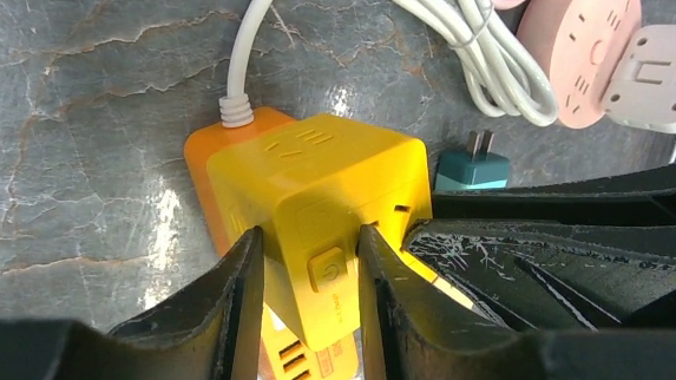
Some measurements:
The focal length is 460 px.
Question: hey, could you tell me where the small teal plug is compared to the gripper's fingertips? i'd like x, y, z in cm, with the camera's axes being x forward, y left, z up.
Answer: (13.0, -9.5, 3.2)

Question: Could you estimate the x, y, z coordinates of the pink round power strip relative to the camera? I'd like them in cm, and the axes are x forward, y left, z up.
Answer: (28.6, -16.9, 8.9)

